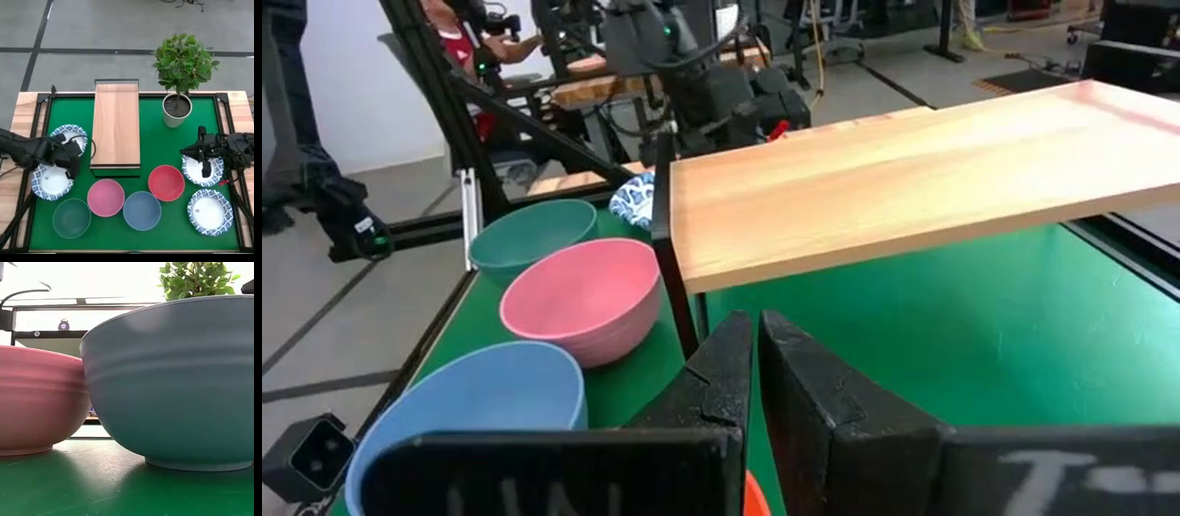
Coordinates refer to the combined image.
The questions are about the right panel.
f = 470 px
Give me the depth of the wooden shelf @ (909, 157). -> Roughly 351 millimetres
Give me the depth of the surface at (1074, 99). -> Roughly 388 millimetres
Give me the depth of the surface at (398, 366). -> Roughly 1804 millimetres
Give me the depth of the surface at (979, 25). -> Roughly 4853 millimetres
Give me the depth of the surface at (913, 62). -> Roughly 4295 millimetres
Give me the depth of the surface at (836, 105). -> Roughly 3600 millimetres
